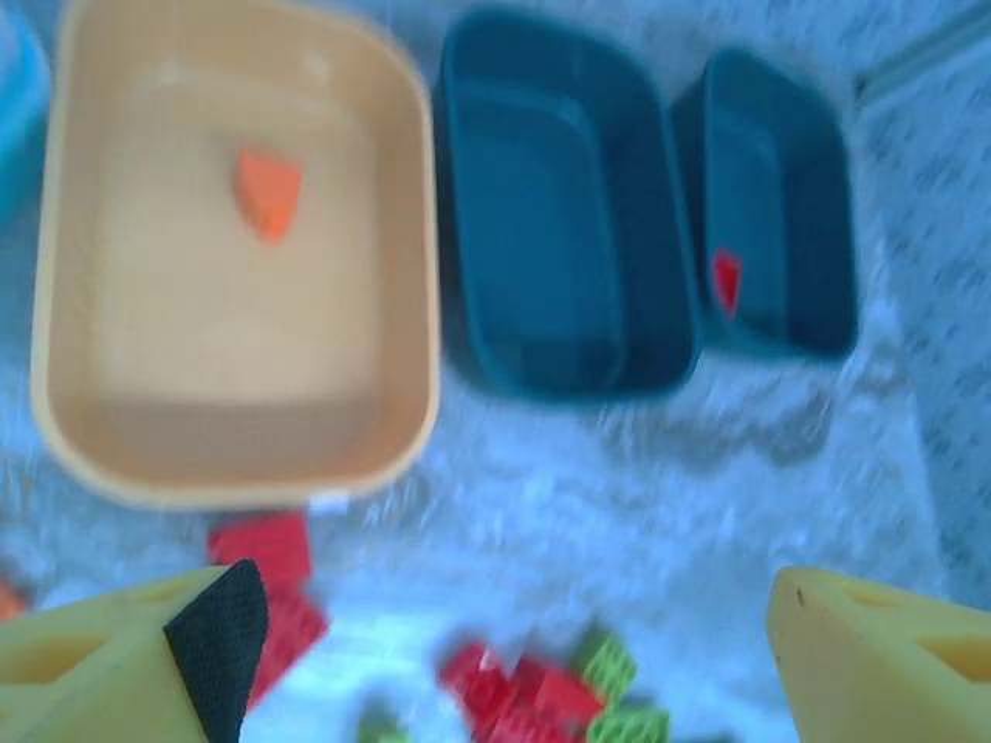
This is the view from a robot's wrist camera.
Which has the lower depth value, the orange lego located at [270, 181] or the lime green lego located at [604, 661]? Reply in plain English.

Measured from the camera, the closer of the orange lego located at [270, 181] and the lime green lego located at [604, 661] is the orange lego.

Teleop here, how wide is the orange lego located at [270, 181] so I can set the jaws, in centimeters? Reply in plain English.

The real width of the orange lego located at [270, 181] is roughly 3.3 cm.

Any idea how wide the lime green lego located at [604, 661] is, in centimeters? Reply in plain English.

To grasp the lime green lego located at [604, 661], the gripper must open about 3.7 cm.

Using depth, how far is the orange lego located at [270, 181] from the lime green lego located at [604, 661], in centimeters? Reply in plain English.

Measured in 3D, the distance from the orange lego located at [270, 181] to the lime green lego located at [604, 661] is 33.4 cm.

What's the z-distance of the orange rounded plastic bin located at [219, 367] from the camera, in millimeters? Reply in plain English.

Along the camera's viewing axis, the orange rounded plastic bin located at [219, 367] is 311 mm out.

